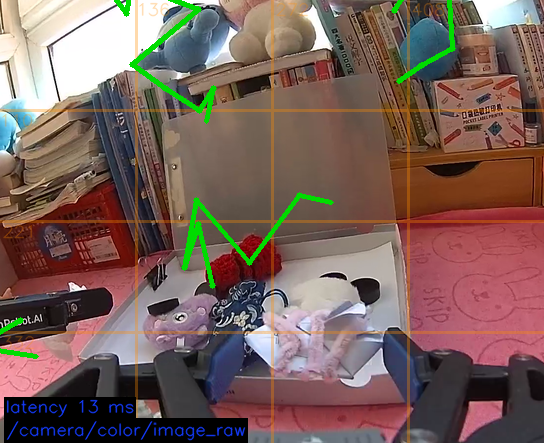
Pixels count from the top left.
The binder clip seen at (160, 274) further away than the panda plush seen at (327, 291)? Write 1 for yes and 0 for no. 1
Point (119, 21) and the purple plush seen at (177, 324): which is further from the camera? point (119, 21)
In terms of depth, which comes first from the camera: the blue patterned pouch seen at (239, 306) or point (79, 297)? point (79, 297)
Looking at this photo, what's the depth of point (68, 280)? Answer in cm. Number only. 60.1
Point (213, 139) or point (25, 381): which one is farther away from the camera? point (213, 139)
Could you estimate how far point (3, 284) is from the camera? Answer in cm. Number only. 63.7
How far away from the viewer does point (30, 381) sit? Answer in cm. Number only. 33.2
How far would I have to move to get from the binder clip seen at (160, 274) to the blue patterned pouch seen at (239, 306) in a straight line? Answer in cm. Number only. 18.5
